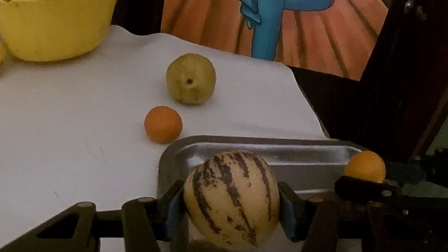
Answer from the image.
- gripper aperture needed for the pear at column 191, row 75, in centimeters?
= 5.2
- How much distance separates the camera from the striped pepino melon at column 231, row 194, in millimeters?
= 116
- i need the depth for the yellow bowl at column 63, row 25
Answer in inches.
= 10.8
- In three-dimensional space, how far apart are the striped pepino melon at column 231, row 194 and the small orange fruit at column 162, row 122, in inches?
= 5.2
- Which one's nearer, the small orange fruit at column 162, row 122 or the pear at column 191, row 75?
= small orange fruit
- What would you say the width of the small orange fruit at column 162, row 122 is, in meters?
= 0.033
